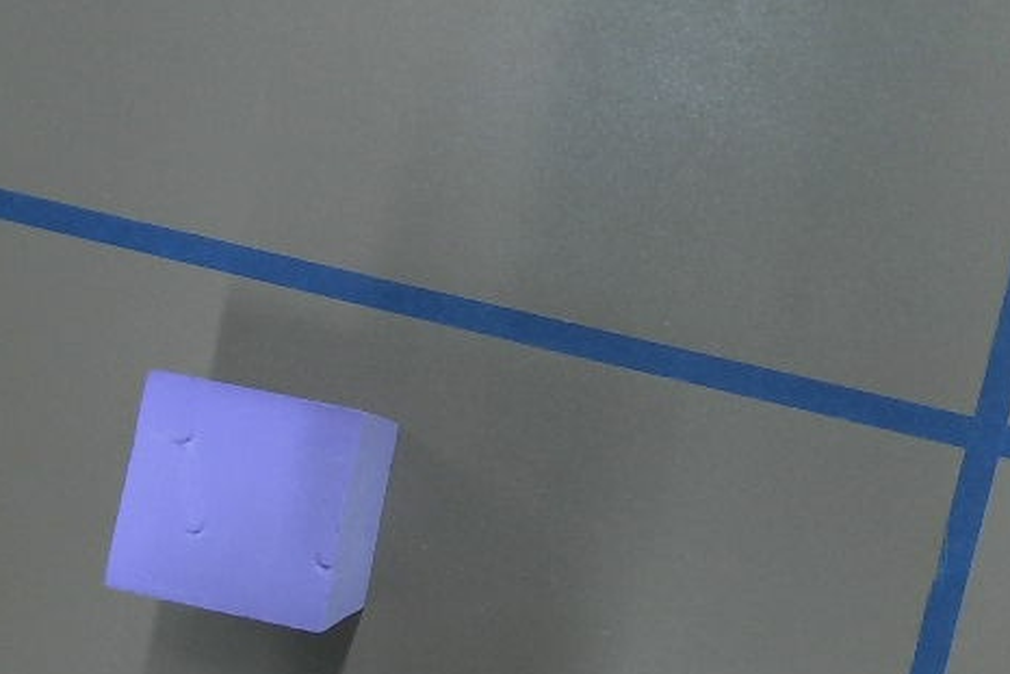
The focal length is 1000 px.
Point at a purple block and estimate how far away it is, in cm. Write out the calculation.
Pixel: (254, 490)
Endpoints: (229, 612), (275, 395)
Span in pixels = √((275 - 229)² + (612 - 395)²) = 222 px
Physical span ≈ 5.9 cm
Distance = focal length · physical span / span in pixels = 1000 · 5.9 / 222 = 26.6 cm
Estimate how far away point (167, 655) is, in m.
0.329
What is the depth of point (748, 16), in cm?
31.8
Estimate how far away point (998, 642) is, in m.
0.305
